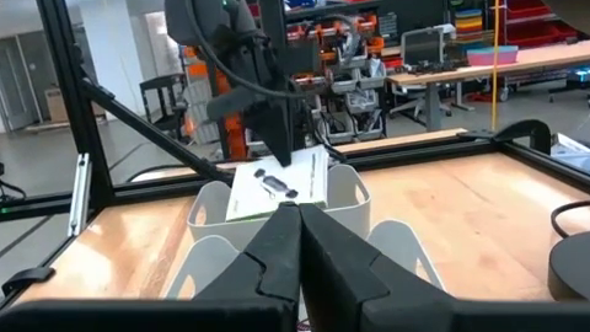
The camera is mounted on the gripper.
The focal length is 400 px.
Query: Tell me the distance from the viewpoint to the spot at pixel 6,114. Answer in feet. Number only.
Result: 15
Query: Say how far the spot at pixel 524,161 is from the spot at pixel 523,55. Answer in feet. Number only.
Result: 7
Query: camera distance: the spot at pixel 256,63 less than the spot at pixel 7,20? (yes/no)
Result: Yes.
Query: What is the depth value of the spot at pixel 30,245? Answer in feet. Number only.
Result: 8
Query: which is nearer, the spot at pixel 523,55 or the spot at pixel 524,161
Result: spot at pixel 524,161
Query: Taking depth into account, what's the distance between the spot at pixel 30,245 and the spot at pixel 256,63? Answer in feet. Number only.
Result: 9
